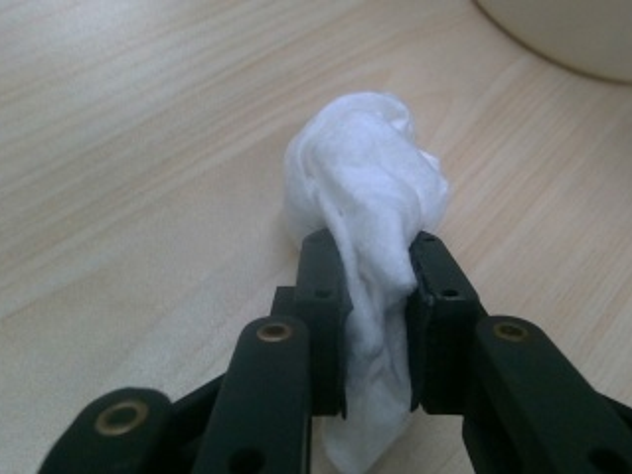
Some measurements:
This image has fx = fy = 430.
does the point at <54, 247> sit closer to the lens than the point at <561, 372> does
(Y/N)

N

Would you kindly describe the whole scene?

Two black gripper jaws reach in from the bottom of the view and pinch a soft, crumpled white piece of tissue or cloth between them. Beneath is a pale surface with a wood-grain pattern. Part of a smooth, beige object with a curved edge is visible in the top right corner.

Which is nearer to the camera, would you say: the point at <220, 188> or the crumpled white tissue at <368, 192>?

the crumpled white tissue at <368, 192>

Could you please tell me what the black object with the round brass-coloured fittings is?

It is a two-fingered gripper.

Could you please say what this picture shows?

A black robotic gripper is holding a crumpled white tissue or cloth over a light wood-grain surface.

